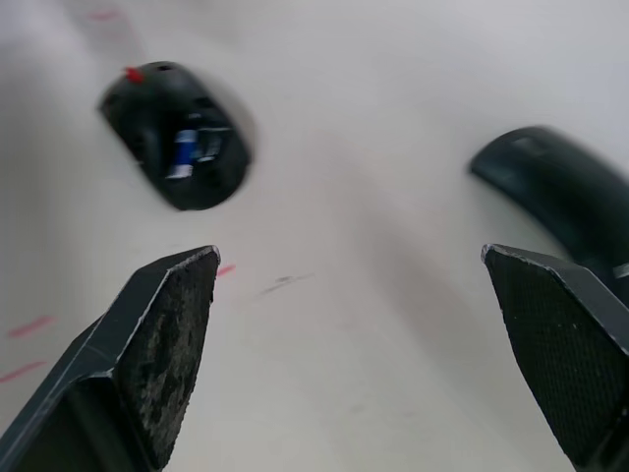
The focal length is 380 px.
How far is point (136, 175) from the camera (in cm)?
22.3
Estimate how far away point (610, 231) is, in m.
0.172
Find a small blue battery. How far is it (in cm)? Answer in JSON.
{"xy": [187, 137], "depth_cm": 20.0}
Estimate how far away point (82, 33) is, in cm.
27.2
